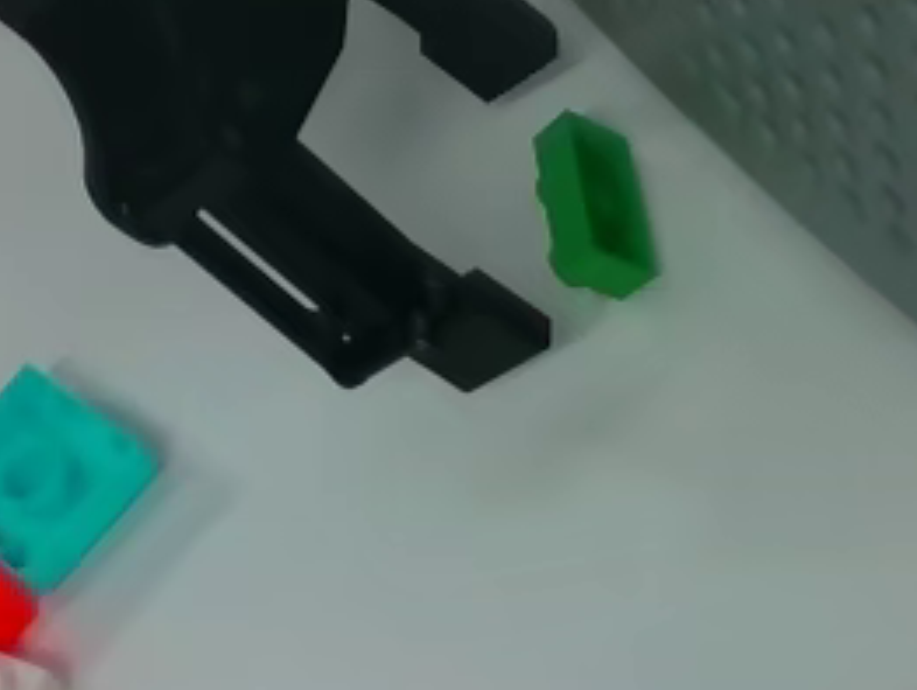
- To slide the green block at x=586, y=169 until it touches the teal block at x=40, y=471, which way, left or right, must the green block at x=586, y=169 be pushed as seen in the image?
- Left.
- If y grows downward from the top of the photo, does the green block at x=586, y=169 have a smaller y than the teal block at x=40, y=471?
- Yes.
- In the image, which direction should the green block at x=586, y=169 be nudged to increase its distance from the teal block at x=40, y=471, left or right?
- Right.
